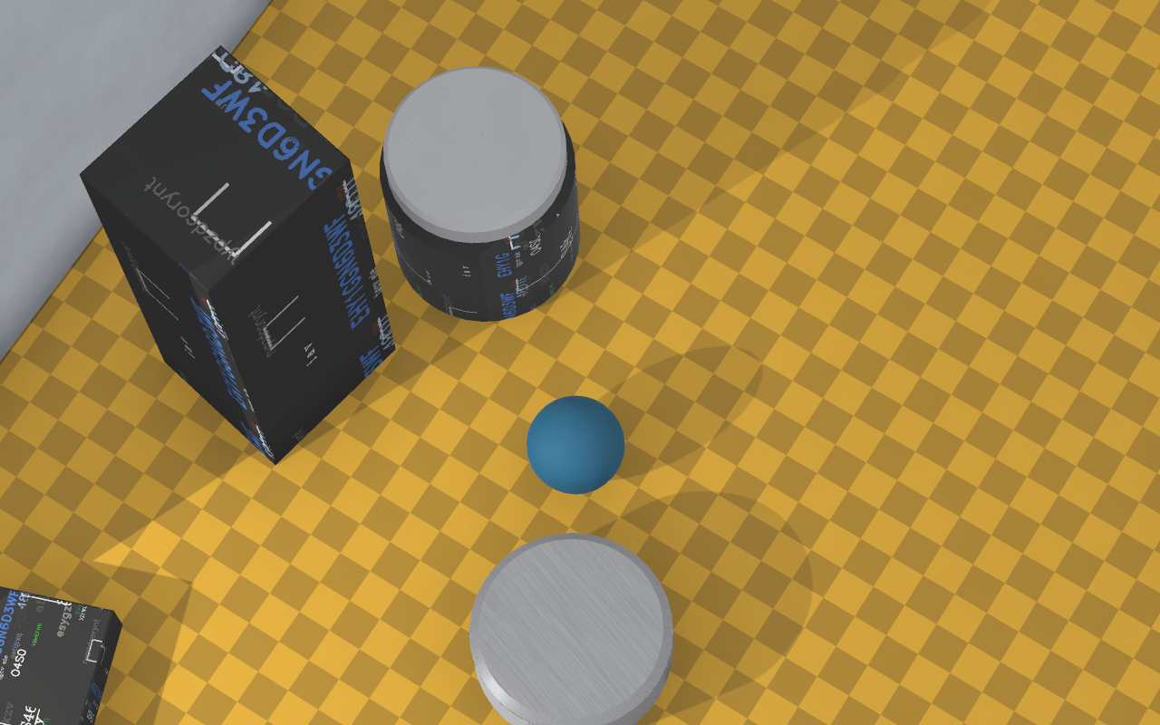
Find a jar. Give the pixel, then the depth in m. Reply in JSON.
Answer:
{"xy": [481, 193], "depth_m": 1.214}

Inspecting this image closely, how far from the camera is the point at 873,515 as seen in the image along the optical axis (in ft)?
4.146

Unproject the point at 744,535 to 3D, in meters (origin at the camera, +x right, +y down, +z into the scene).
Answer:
(0.071, 0.075, 1.262)

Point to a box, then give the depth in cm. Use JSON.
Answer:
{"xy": [245, 252], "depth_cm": 109.5}

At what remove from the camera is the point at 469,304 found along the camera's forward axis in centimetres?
127.7

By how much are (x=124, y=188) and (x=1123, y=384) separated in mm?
453

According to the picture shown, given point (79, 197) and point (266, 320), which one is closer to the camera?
point (266, 320)

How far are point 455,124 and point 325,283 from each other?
9.7cm

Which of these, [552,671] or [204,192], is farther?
[552,671]

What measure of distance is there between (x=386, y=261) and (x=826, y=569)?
242 mm

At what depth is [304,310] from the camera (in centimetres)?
117.9

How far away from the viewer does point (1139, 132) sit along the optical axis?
1325 millimetres

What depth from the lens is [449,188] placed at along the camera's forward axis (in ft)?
3.986

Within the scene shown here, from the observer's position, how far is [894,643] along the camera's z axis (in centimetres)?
124.3

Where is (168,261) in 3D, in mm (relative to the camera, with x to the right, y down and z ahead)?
(-156, -38, 1105)

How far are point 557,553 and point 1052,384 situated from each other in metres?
0.235

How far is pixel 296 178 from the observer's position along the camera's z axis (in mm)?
1106

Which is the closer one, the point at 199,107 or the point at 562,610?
the point at 199,107

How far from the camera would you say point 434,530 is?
1.267 m
